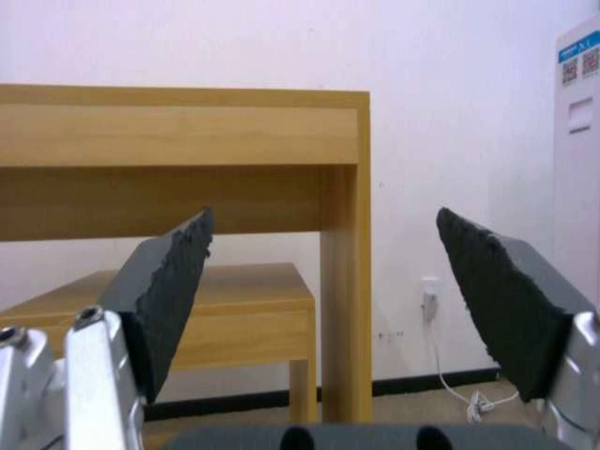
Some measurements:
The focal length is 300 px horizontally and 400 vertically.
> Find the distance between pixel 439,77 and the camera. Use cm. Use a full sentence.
As far as I can tell, pixel 439,77 is 128 centimetres from the camera.
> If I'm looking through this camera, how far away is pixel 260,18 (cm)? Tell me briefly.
The photo places pixel 260,18 at a depth of 118 centimetres.
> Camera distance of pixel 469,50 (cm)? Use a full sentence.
The estimated depth of pixel 469,50 from the camera is 129 centimetres.
